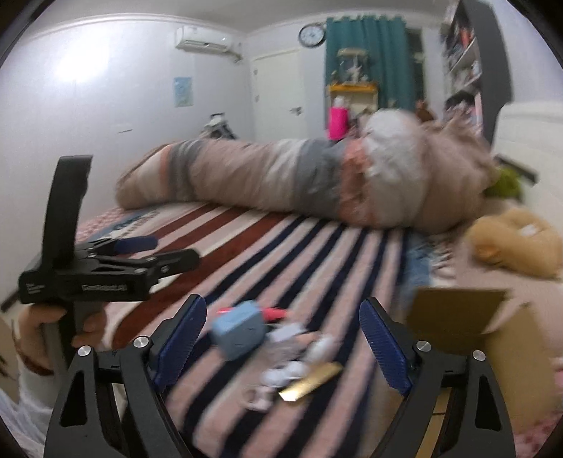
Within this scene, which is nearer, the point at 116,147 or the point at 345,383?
the point at 345,383

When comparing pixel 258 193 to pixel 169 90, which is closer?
pixel 258 193

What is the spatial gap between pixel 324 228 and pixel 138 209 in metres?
0.85

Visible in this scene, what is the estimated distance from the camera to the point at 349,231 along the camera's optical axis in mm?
653

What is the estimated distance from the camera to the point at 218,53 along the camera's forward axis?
238.8cm

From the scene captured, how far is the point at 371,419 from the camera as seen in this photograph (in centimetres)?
19.1

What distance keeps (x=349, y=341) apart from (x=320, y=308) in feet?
0.29

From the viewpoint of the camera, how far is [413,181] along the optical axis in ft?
1.59

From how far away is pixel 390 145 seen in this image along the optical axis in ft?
1.67

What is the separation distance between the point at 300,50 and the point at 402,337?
3610 mm

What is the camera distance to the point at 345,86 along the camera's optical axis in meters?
2.27

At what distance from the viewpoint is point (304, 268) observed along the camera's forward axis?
1.649 feet

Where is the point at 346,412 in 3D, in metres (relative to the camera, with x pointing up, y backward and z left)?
(-0.242, -0.208, -0.088)

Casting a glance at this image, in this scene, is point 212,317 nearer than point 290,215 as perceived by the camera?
Yes

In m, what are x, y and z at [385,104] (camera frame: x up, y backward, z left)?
(1.572, -2.234, -1.295)

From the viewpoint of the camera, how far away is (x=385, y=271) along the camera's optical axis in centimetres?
47.1

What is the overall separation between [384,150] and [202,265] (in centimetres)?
56.1

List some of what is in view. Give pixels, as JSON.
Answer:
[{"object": "cardboard box", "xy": [510, 339]}]
